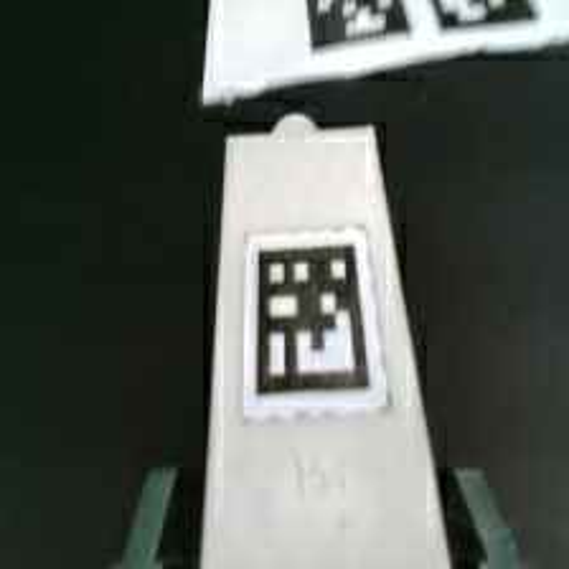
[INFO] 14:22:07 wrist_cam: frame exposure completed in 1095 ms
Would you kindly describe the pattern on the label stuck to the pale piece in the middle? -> It has a blocky pattern of white squares and shapes inside a black square, with a white border.
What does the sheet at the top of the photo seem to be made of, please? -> It looks like white paper.
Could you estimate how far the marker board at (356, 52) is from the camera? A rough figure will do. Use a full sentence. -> From the lens, the marker board at (356, 52) is about 0.19 m away.
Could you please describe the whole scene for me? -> A long, pale piece with a rounded nub at its far end sits between two greenish gripper fingers, in front of a black background. A square black-and-white marker is attached to its face. Part of a white sheet with more such markers shows at the top of the photo.
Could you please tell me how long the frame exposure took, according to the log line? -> 1095 ms
